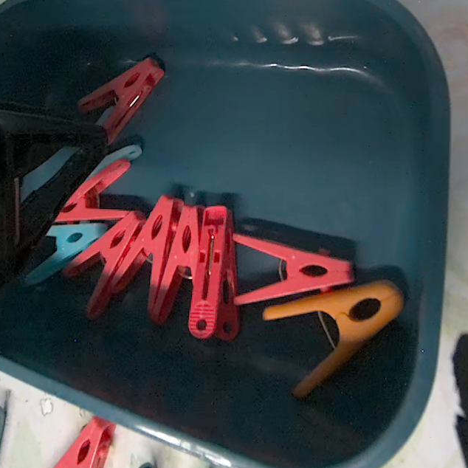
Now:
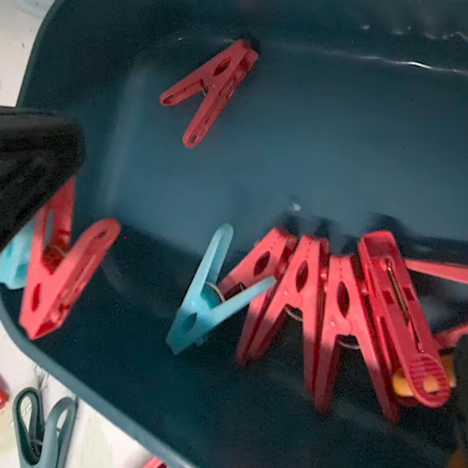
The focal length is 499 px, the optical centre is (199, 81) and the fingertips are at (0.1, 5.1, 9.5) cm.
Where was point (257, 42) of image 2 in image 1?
[162, 60]
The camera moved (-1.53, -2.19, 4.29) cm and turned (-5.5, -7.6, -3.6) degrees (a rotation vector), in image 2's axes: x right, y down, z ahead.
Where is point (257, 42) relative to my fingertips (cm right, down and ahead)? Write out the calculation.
Match in image 1: (162, 60)
Lens distortion: small
With the camera's turn undone = (162, 60) rotated by (5.5, 7.6, 3.6) degrees = (231, 11)
Parallax in y = 11 - 42 = -31 px
Pixels from centre = 11 - 81 = -70 px
Depth = (focal length * move down - pixels from centre * move ahead) / parallax = (499 * (-2.19) - (-70) * 4.29) / (-31) = (-1092.81 - (-300.3)) / (-31) = -792.51 / (-31) = 25.6 cm
Right of the camera ≈ 3.0 cm
Down from the camera ≈ -1.8 cm
From the fingertips = (right, down, depth) - fingertips = (3.0, -1.8, 25.6) - (0.1, 5.1, 9.5) = (2.9, -6.9, 16.1) cm
Is that point where the fingertips would close? no
